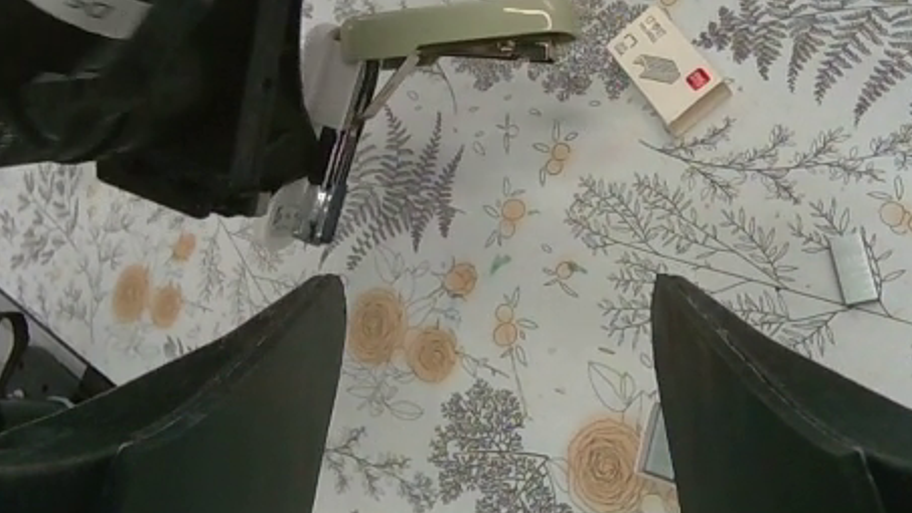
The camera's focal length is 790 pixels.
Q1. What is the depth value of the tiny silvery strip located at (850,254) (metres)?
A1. About 0.301 metres

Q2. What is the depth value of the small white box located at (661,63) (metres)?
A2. About 0.352 metres

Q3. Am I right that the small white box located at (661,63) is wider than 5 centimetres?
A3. Nope

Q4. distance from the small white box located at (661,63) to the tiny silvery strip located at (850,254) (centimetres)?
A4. About 11.5 centimetres

